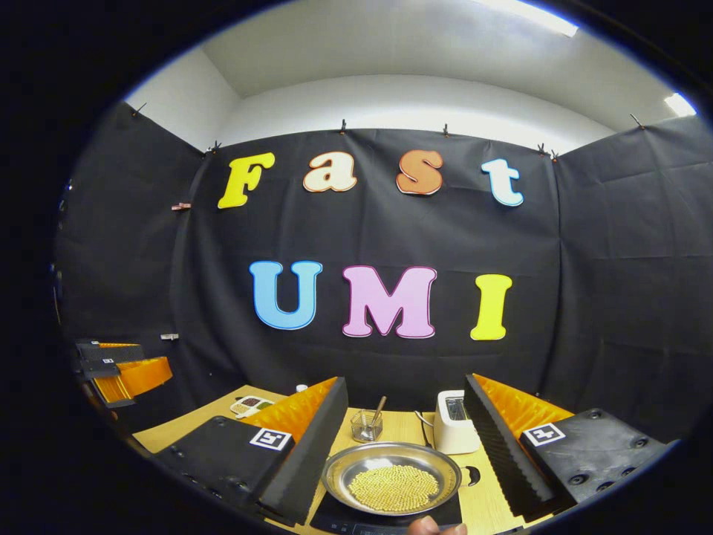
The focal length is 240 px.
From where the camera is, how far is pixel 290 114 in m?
1.228

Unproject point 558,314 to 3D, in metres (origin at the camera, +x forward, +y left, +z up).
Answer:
(0.794, -0.926, -0.253)

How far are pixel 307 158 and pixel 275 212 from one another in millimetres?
354

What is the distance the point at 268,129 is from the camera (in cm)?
122.7

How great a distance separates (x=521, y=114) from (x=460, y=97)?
1.550 ft

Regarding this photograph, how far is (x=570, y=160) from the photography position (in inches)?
31.20

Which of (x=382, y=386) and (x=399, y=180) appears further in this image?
(x=399, y=180)

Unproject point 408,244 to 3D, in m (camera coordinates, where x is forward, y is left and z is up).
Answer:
(0.968, -0.215, 0.111)

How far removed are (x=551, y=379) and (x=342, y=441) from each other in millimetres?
977

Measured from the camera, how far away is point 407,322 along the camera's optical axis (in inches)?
36.38

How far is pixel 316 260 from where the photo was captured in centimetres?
101.6

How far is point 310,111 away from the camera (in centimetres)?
121.0

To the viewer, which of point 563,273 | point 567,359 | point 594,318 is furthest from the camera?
point 563,273

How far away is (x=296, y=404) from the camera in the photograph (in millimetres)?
101

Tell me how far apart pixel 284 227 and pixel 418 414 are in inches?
40.67

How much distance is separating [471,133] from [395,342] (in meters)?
1.364

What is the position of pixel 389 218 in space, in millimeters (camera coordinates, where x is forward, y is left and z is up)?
(996, -137, 237)

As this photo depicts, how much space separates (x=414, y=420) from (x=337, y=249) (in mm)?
831

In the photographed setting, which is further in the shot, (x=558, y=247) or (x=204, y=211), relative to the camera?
(x=204, y=211)

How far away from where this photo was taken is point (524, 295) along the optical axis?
0.852 meters

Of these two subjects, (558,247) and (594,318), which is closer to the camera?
(594,318)

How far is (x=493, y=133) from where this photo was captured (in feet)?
3.479

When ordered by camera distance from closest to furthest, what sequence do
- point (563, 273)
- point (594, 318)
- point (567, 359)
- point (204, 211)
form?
1. point (594, 318)
2. point (567, 359)
3. point (563, 273)
4. point (204, 211)
